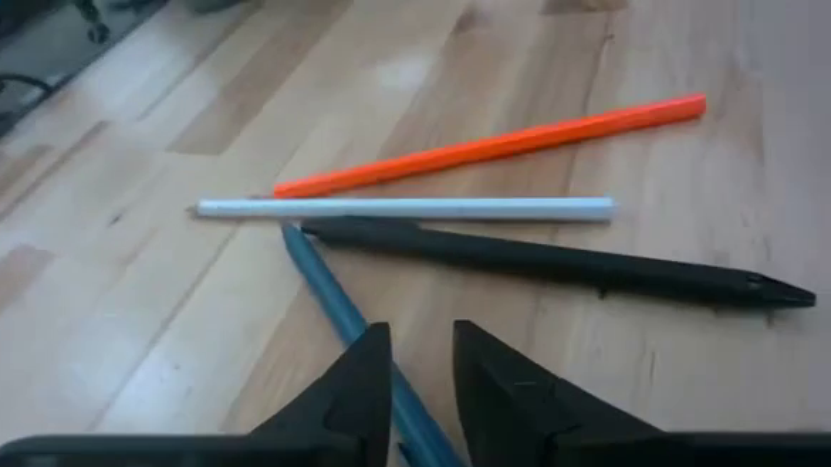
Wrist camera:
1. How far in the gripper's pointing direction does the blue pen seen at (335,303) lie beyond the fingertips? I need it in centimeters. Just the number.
4
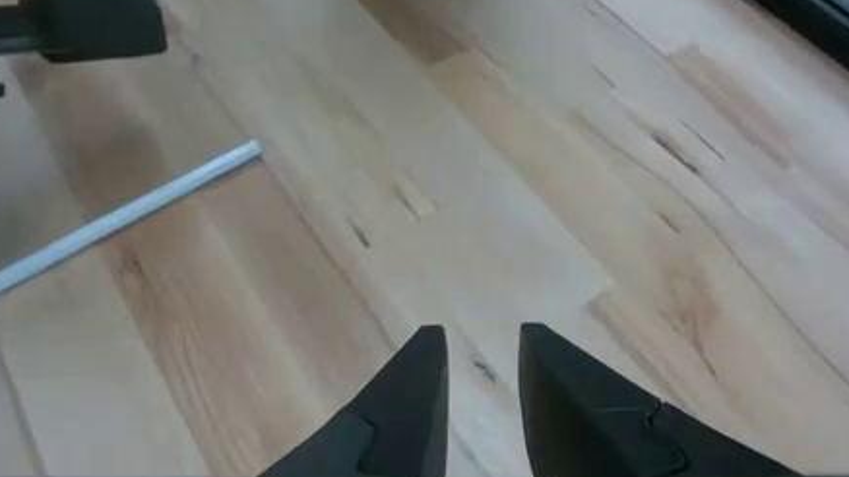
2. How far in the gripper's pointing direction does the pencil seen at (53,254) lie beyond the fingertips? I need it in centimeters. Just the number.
13
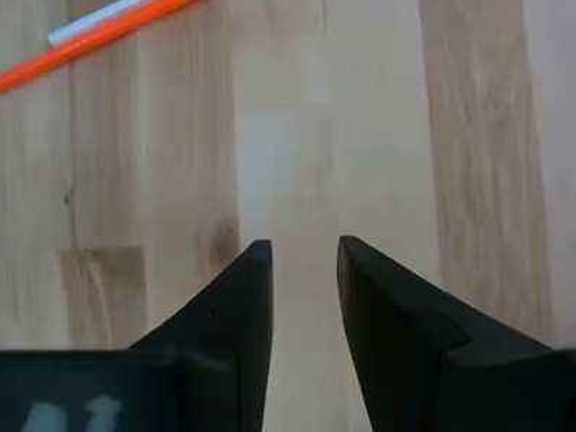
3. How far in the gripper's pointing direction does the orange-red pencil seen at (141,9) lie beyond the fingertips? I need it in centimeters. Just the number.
13
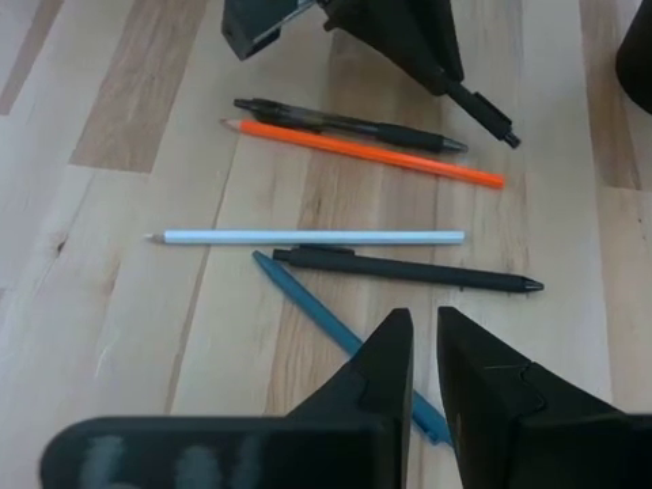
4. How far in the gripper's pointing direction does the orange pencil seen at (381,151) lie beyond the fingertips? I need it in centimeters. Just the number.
17
